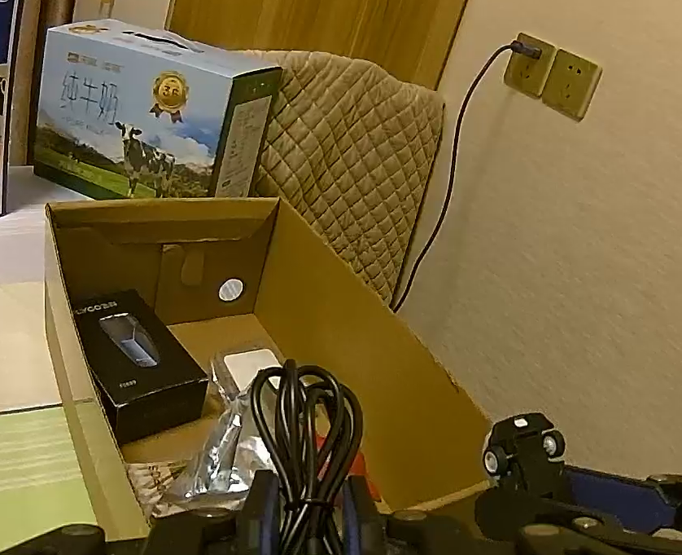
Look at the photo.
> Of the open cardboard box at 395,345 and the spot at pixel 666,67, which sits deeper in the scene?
spot at pixel 666,67
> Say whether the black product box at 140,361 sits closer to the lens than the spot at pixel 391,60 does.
yep
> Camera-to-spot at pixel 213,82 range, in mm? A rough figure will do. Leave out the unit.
607
